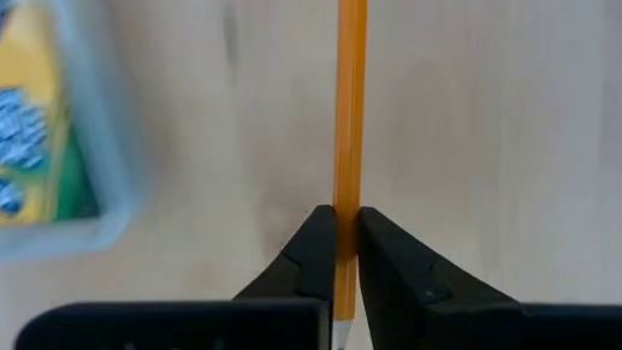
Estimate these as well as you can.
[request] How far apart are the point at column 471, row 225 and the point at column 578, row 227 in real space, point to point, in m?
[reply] I'd say 0.04 metres.
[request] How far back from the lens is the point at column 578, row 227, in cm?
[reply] Looks like 16 centimetres.
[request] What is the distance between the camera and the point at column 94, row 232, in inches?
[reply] Estimated at 6 inches.
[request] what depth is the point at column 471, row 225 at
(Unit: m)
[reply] About 0.16 metres from the camera.
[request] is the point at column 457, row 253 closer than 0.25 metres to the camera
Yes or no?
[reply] yes
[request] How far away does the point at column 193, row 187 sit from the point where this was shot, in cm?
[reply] About 17 centimetres.
